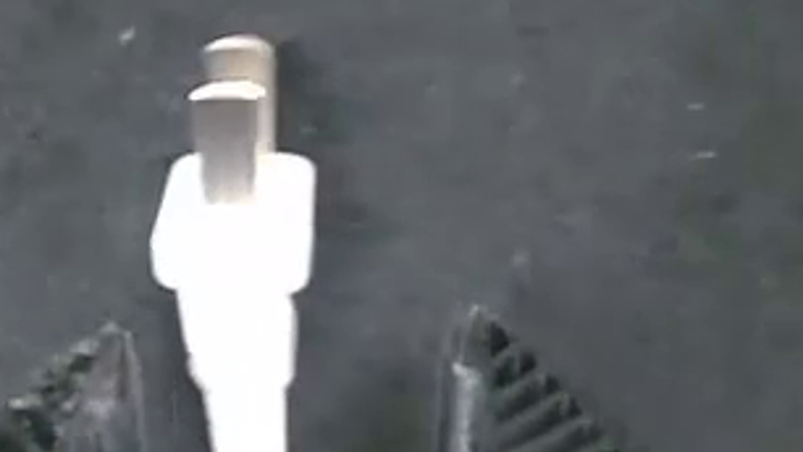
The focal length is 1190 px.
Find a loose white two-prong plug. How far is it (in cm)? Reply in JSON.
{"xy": [229, 253], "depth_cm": 11.8}
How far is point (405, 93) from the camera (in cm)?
13.2
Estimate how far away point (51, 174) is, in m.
0.129
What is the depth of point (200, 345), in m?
0.123
